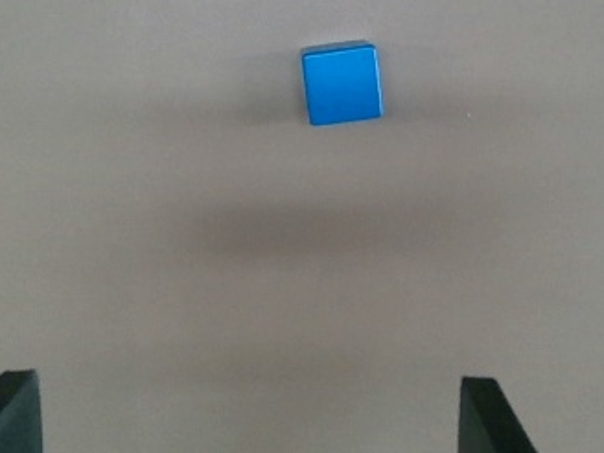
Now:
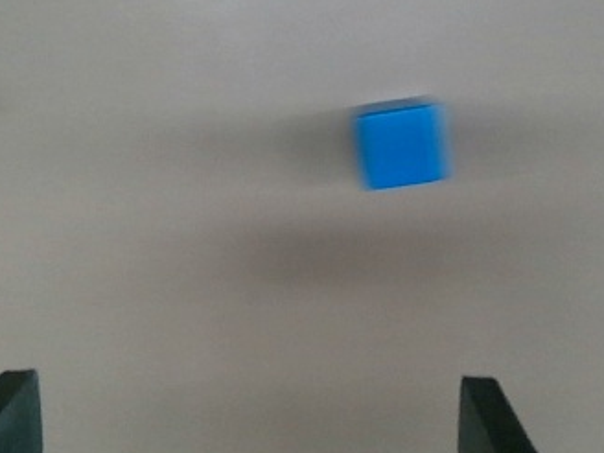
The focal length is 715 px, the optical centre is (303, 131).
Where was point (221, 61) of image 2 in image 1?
[171, 2]
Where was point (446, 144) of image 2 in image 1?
[385, 85]
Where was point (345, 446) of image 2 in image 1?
[287, 370]
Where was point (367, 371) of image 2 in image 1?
[309, 299]
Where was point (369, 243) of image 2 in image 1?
[311, 179]
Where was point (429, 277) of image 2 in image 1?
[368, 210]
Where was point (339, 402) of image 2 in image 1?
[283, 329]
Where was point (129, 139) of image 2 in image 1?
[81, 77]
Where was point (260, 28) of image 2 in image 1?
out of view
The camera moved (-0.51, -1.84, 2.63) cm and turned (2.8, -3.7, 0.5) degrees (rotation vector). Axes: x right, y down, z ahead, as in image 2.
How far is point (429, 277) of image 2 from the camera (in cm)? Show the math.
Match in image 1: (368, 210)
Lens distortion: small
Without the rotation = (368, 210) rotated by (-2.8, 3.7, -0.5) degrees = (416, 246)
Disparity in y = 246 - 277 = -31 px
Pixels from centre = 246 - 131 = 115 px
Depth = (focal length · move down - pixels from centre · move ahead) / disparity = (715 · (-1.84) - 115 · 2.63) / (-31) = (-1315.6 - 302.45) / (-31) = -1618.05 / (-31) = 52.2 cm
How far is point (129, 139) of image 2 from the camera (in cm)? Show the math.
Match in image 1: (81, 77)
Lens distortion: small
Without the rotation = (81, 77) rotated by (-2.8, 3.7, -0.5) degrees = (131, 114)
Disparity in y = 114 - 139 = -25 px
Pixels from centre = 114 - 131 = -17 px
Depth = (focal length · move down - pixels from centre · move ahead) / disparity = (715 · (-1.84) - (-17) · 2.63) / (-25) = (-1315.6 - (-44.71)) / (-25) = -1270.89 / (-25) = 50.8 cm
